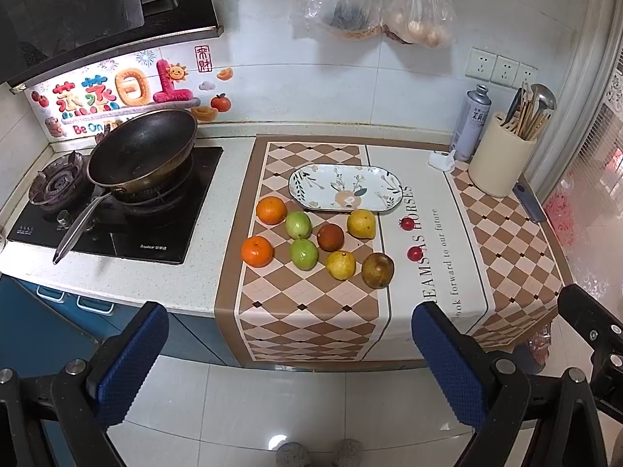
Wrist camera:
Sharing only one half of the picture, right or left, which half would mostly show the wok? left
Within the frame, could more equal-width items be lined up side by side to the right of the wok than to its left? yes
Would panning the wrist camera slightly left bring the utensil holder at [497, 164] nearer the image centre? no
